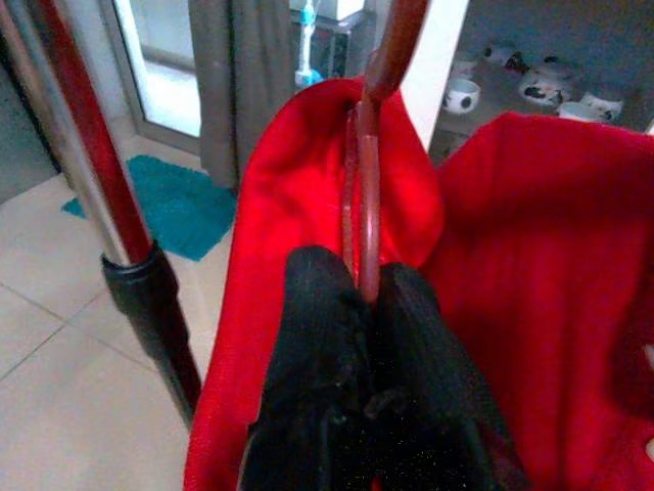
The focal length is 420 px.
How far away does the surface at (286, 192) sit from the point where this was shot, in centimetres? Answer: About 13.4 centimetres.
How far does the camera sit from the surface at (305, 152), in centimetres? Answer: 13.3 centimetres or so.
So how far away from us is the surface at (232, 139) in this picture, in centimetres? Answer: 107.7 centimetres, roughly.
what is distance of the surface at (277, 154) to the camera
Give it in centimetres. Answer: It's 13.2 centimetres away.
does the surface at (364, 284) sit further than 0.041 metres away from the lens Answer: yep
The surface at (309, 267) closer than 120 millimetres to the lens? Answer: yep
